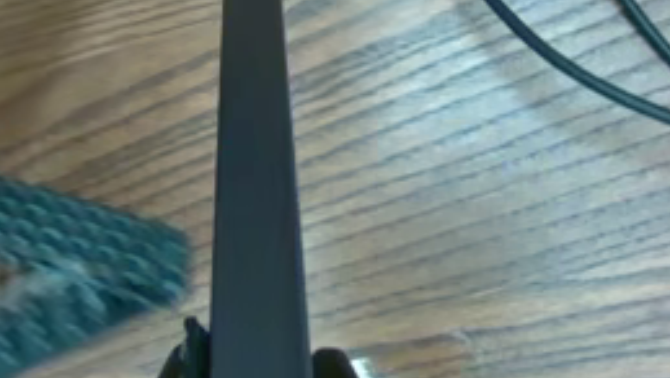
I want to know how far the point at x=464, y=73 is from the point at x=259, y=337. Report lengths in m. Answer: Somewhere around 0.248m.
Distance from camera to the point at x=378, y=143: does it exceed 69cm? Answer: nope
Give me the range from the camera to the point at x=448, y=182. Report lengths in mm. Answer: Approximately 305mm.
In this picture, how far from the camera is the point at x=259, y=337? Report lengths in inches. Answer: The camera is 2.8in from the point at x=259, y=337.
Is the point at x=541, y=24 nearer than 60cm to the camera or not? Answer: yep
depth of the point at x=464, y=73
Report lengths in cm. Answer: Roughly 30.6cm from the viewpoint.
